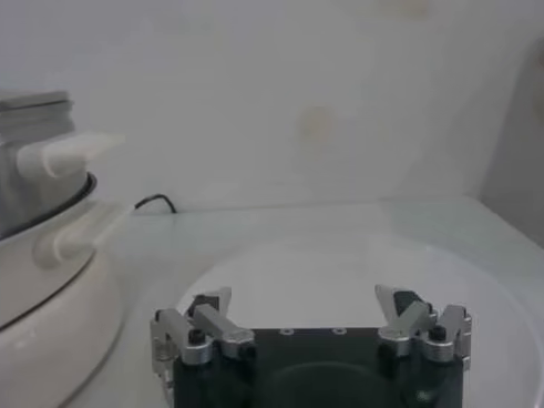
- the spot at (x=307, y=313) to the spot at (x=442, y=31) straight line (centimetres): 46.8
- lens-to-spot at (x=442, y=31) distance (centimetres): 54.3
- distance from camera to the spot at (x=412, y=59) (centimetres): 55.8
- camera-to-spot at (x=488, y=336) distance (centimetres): 29.9
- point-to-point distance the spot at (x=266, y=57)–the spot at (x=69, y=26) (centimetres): 31.2
